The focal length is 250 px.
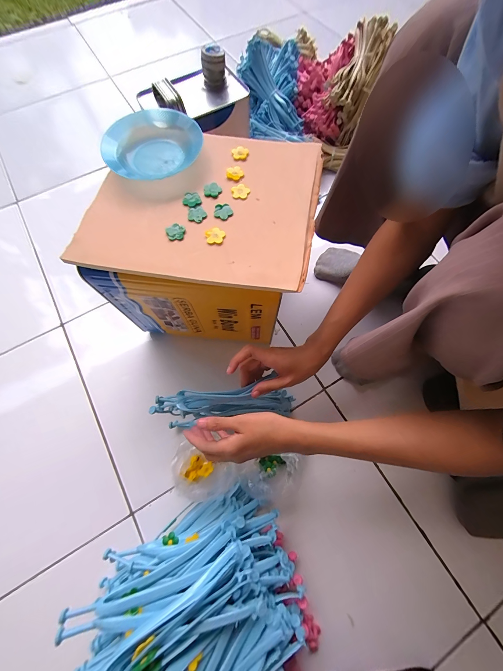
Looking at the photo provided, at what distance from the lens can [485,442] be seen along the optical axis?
0.23 meters

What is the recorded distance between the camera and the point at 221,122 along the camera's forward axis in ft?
1.36

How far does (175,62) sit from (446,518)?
150.7 cm

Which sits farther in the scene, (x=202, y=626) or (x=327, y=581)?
(x=327, y=581)

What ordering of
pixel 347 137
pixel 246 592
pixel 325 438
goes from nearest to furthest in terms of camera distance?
pixel 325 438 < pixel 246 592 < pixel 347 137

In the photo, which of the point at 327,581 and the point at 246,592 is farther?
the point at 327,581

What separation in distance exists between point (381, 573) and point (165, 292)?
54.7 centimetres

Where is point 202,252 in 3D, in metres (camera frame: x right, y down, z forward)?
(-0.058, -0.098, 0.297)

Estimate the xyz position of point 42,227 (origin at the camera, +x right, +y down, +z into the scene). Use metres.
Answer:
(-0.605, -0.310, 0.726)

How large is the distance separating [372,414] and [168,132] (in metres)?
0.57

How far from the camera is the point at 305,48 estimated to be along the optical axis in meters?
0.76

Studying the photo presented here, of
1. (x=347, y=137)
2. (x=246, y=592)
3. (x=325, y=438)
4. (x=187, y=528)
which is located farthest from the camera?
(x=347, y=137)

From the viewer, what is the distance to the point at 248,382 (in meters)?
0.35

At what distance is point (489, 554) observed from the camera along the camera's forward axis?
0.39 meters

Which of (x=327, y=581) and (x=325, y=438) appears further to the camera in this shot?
(x=327, y=581)

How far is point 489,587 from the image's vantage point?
0.38 m

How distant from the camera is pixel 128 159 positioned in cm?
32.7

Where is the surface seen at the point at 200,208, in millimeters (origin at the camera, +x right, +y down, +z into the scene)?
(-63, -159, 316)

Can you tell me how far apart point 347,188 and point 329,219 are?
0.05 meters

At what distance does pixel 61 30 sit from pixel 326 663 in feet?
6.01

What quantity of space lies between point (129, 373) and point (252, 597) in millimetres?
393

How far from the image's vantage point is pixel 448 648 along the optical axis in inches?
14.37

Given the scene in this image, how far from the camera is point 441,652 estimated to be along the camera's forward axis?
36.4cm
